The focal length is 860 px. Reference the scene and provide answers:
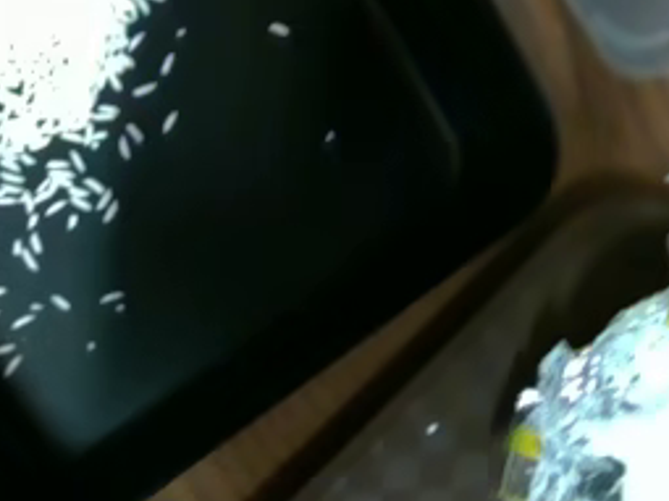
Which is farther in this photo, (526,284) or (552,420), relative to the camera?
(526,284)

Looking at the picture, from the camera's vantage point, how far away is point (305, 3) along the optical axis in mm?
262

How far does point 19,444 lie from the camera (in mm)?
233

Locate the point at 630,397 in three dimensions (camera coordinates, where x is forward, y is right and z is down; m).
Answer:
(0.268, 0.088, 0.044)

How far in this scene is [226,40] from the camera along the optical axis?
0.830ft

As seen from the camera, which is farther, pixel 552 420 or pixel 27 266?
pixel 552 420

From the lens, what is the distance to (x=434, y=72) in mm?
270

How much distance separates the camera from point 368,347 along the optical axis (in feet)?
0.901

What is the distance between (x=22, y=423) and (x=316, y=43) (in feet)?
0.469

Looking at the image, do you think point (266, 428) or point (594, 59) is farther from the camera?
point (594, 59)

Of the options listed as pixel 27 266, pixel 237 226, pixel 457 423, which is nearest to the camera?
pixel 27 266

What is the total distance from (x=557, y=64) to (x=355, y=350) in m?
0.117

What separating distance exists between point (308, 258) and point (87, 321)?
0.228ft

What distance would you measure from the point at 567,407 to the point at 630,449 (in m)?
0.025

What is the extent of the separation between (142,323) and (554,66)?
161 millimetres

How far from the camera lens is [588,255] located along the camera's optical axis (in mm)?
298

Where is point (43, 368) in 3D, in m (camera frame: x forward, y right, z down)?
(0.236, -0.084, 0.034)

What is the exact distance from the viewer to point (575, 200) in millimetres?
300

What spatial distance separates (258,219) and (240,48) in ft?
0.167

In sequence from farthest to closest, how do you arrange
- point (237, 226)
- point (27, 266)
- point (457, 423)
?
point (457, 423), point (237, 226), point (27, 266)

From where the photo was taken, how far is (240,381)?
0.831 ft

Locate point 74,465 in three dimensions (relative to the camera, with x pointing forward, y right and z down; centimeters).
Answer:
(23.9, -7.6, 6.3)

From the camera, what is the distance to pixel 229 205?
0.254 metres
